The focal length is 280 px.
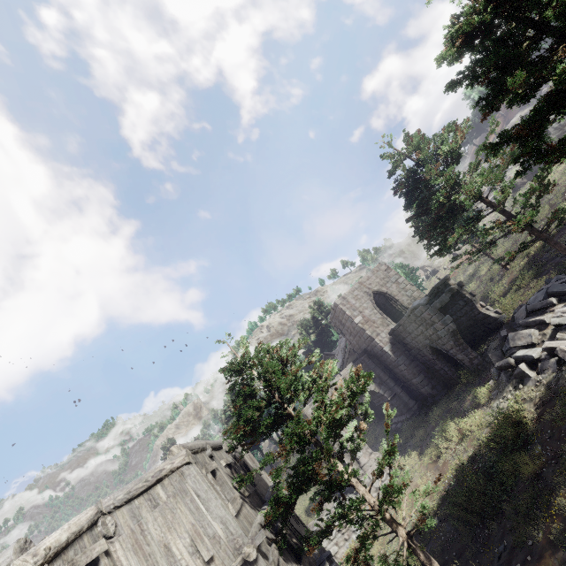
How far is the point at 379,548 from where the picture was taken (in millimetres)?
13672

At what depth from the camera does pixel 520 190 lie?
33.8 metres

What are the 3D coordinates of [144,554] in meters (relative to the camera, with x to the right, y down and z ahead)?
(-3.22, 6.34, 6.59)

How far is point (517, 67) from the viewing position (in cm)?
638

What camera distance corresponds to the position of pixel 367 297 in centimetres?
2302

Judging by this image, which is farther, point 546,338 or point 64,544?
point 546,338

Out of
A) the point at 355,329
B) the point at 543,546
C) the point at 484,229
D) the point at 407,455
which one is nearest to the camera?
the point at 543,546

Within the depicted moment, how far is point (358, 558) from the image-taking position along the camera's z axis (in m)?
7.07

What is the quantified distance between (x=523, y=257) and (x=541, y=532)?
19.5 m

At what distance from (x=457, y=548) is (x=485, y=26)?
15.2 m

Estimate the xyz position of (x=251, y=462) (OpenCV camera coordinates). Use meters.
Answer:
(-1.52, 8.71, 13.70)

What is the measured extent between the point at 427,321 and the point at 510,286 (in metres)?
8.18

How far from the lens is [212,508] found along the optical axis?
6.91 metres

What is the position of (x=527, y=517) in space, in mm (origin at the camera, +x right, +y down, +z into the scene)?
(6592, 6330, 7629)

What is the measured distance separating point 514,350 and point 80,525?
1647 centimetres

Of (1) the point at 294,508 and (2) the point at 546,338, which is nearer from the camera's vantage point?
(1) the point at 294,508

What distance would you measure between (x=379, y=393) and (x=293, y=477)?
14418 mm

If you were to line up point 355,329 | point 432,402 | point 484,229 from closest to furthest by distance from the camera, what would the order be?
point 484,229, point 432,402, point 355,329

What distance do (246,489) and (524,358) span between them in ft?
39.7

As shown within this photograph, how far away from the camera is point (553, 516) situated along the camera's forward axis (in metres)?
6.80

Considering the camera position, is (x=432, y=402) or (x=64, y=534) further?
(x=432, y=402)

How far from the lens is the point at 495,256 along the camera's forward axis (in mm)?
26375

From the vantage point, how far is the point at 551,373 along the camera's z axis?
1034cm
